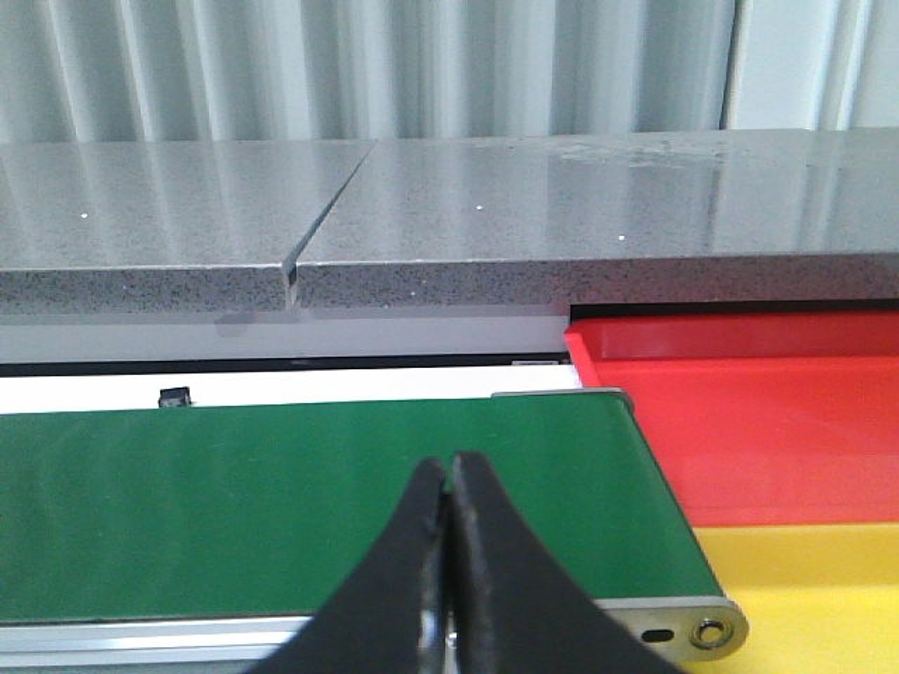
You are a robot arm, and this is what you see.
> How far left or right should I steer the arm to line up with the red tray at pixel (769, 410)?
Right by 22.4 cm.
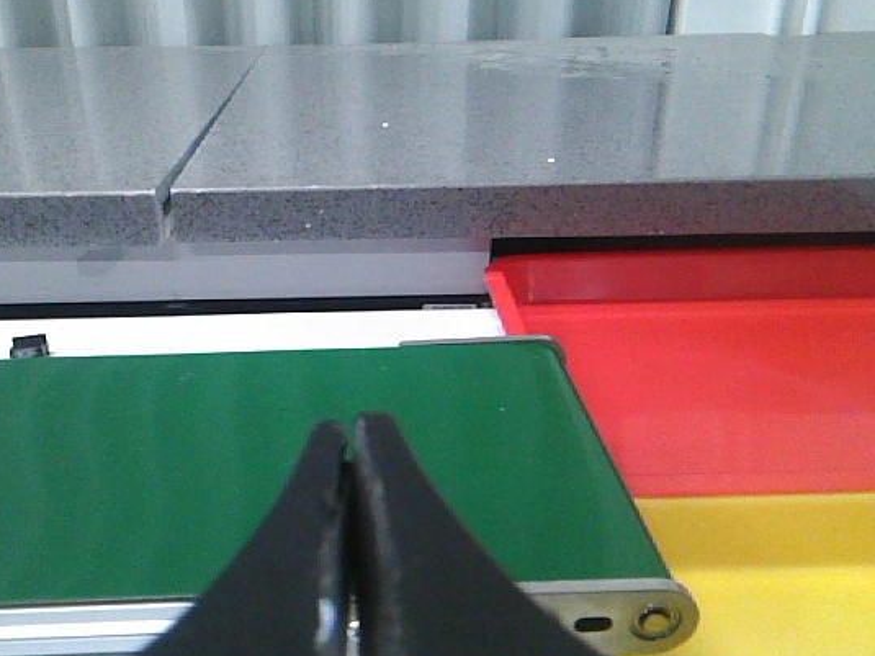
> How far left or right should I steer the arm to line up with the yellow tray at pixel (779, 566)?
Right by 17.6 cm.
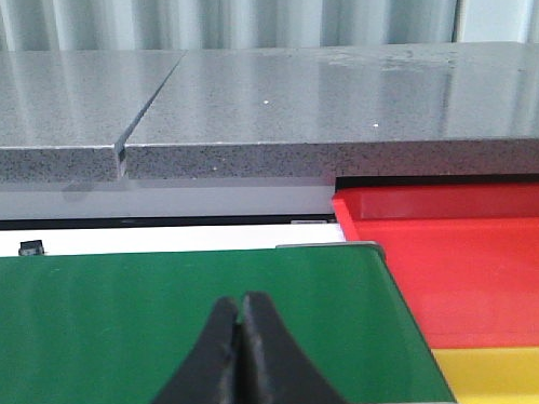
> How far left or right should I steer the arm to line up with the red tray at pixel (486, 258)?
Right by 22.3 cm.
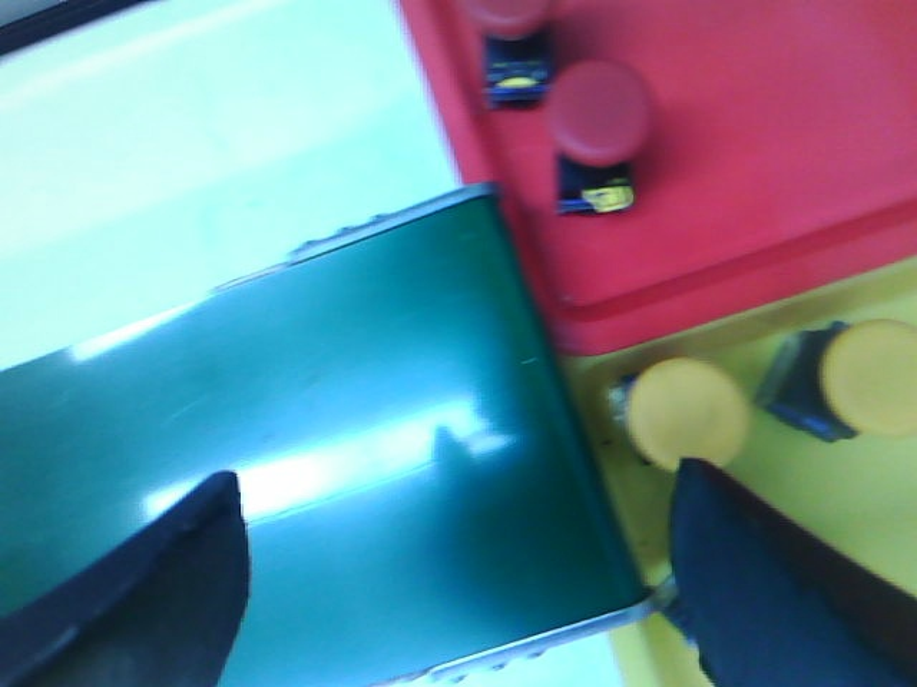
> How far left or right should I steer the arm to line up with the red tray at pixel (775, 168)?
Right by 13.5 cm.
